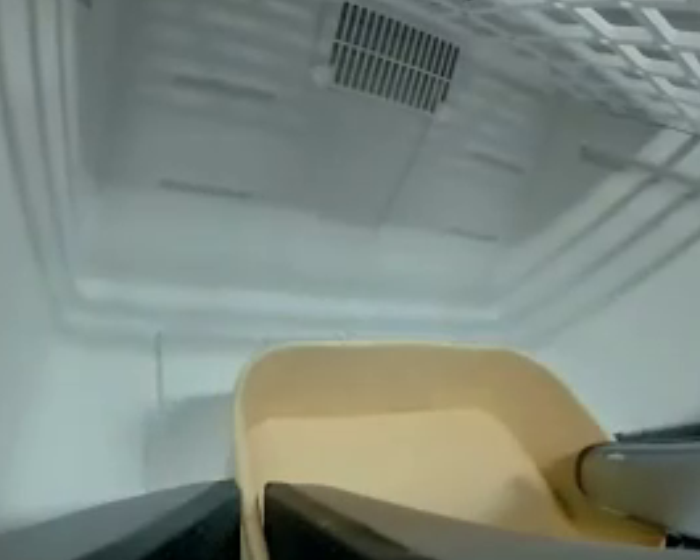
Q: Judge whether the spot at pixel (400, 328) lies more than 20cm away from the camera. Answer in JSON.
A: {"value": true}
Q: Okay, the spot at pixel (225, 151) versus the spot at pixel (276, 291): which one's closer to the camera? Answer in JSON.
A: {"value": "spot at pixel (225, 151)"}
Q: Which sits in front relative to the camera, the spot at pixel (88, 453) or the spot at pixel (194, 93)? Answer in JSON.
A: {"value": "spot at pixel (88, 453)"}
Q: In the actual world, the spot at pixel (146, 257) is how far from the spot at pixel (276, 291), in centimeters? Answer in JSON.
A: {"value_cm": 9.0}
Q: What's the depth to the spot at pixel (146, 257), in centimeters? Answer in JSON.
A: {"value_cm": 22.0}
Q: Quick one: depth of the spot at pixel (175, 217), in centimeters? Answer in JSON.
A: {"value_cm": 21.7}
